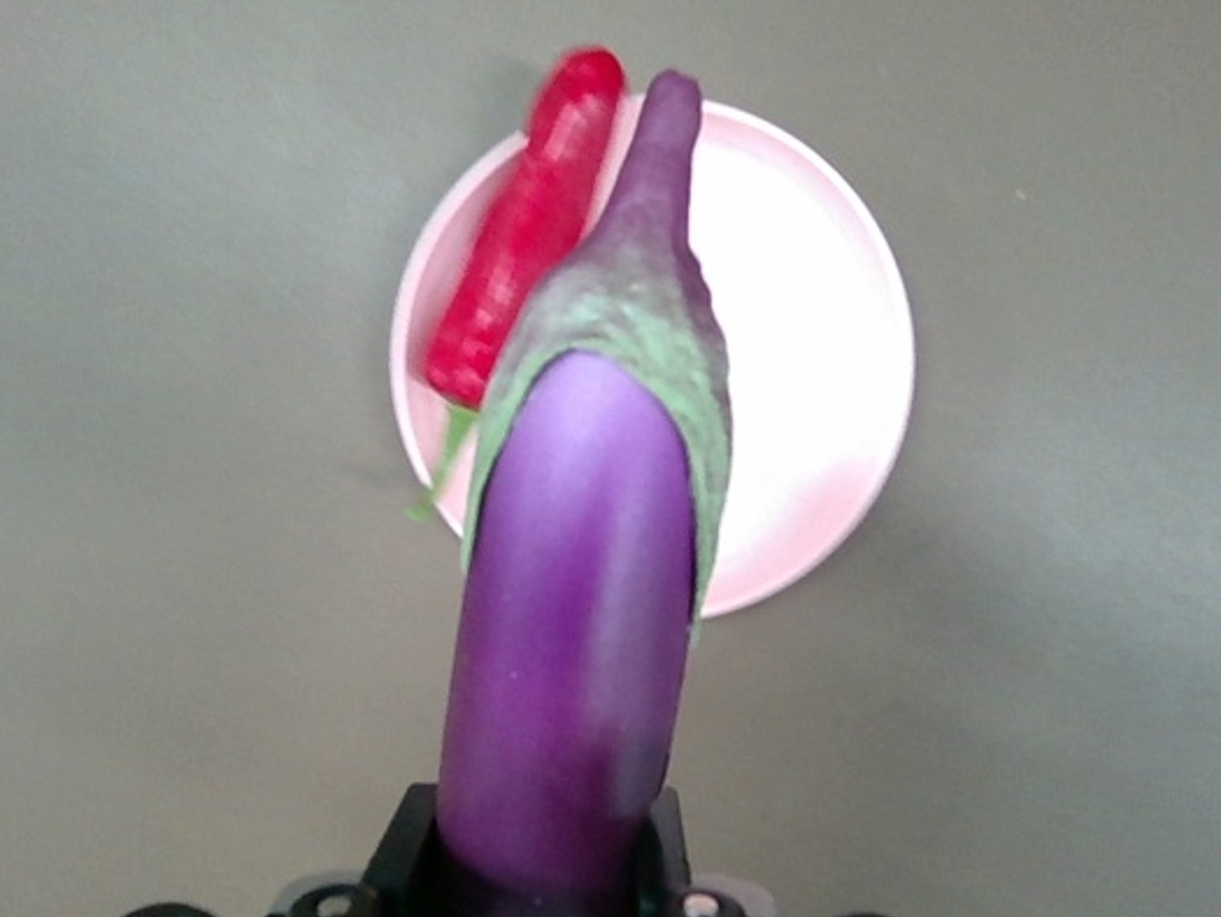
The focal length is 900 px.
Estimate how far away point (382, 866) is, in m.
0.130
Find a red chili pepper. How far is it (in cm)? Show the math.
Pixel: (533, 224)
Edges: (451, 411), (609, 53)
Size in pixels = √((609 - 451)² + (411 - 53)²) = 391 px
True size ≈ 13.7 cm
Distance = focal length · true size / size in pixels = 900 · 13.7 / 391 = 31.5 cm
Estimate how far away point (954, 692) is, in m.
0.380
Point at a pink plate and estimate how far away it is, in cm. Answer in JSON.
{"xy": [798, 259], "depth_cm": 34.6}
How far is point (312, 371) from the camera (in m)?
0.377
